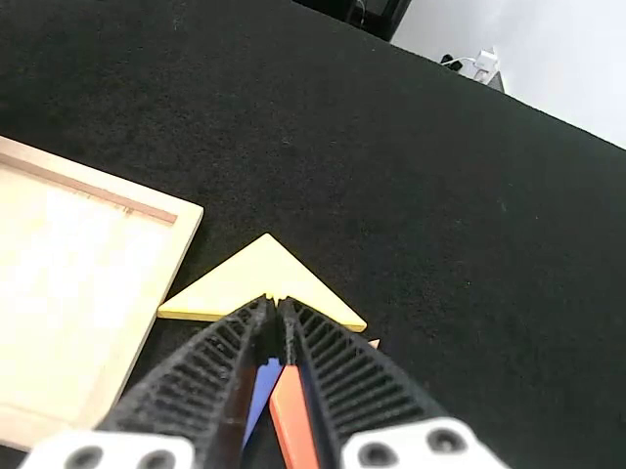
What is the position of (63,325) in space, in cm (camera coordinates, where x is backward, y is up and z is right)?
(-17.6, -3.9, -9.7)

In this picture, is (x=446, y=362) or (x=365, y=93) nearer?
(x=446, y=362)

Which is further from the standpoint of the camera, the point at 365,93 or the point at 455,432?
the point at 365,93

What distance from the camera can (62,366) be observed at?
0.553 ft

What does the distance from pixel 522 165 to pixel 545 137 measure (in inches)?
2.04

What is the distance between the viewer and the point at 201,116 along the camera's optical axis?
26.2cm

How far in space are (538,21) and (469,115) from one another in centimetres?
90.9

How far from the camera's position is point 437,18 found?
4.513ft

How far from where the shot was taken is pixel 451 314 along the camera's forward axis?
0.237m

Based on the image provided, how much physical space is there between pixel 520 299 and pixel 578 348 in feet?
0.131

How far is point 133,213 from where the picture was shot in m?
0.213

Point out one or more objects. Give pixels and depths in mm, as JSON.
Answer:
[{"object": "tray", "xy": [98, 187], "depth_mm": 211}, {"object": "orange strip", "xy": [290, 409], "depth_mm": 177}]

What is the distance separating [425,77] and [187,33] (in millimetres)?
184

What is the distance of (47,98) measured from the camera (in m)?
0.236

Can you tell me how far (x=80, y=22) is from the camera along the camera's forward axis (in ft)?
0.901

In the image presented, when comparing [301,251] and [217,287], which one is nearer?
[217,287]

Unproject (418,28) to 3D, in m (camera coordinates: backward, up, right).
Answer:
(-1.443, 0.645, 0.358)

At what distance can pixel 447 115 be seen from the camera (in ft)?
1.101
